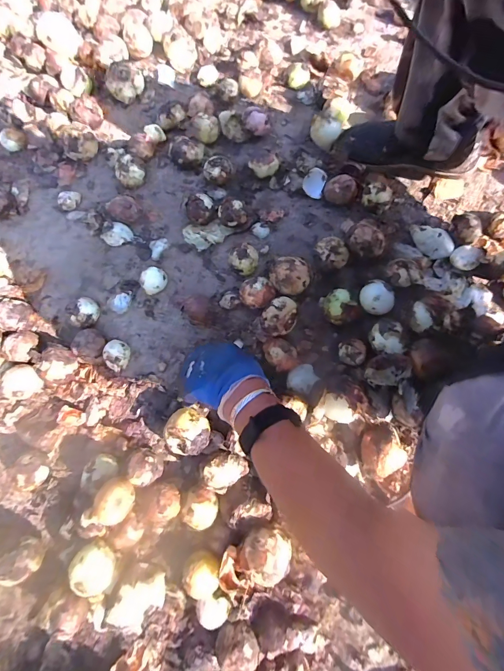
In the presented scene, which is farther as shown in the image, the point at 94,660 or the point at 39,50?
the point at 39,50

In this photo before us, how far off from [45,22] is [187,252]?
65.1 cm

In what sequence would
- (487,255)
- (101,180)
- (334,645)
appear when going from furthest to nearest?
(101,180), (487,255), (334,645)

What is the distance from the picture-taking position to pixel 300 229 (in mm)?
625

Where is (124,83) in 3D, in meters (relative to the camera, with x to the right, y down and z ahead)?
(-0.282, -0.564, 0.683)

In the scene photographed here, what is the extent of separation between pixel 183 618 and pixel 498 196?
0.885 metres

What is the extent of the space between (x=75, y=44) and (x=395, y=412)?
1.054 metres

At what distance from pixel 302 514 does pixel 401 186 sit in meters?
0.631

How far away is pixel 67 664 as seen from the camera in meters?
0.493

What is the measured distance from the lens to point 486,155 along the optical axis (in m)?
0.605

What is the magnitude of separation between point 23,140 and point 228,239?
52.9 centimetres

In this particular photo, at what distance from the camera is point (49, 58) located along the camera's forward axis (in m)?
0.712

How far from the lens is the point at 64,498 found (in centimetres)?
55.3

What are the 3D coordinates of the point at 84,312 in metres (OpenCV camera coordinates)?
(-0.291, -0.046, 0.578)

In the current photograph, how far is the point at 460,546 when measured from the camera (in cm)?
19.1

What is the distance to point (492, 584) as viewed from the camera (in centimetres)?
17.0

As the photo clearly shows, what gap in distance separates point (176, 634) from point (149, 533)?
12.6 cm

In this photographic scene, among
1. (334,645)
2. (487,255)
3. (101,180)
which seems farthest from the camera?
(101,180)

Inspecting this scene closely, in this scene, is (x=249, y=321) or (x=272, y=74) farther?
(x=272, y=74)

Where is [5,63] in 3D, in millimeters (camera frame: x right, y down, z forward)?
(-619, -690, 779)

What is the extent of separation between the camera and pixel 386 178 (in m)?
0.631

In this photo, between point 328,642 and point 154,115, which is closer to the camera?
point 328,642

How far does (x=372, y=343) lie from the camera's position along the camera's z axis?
53.2 centimetres
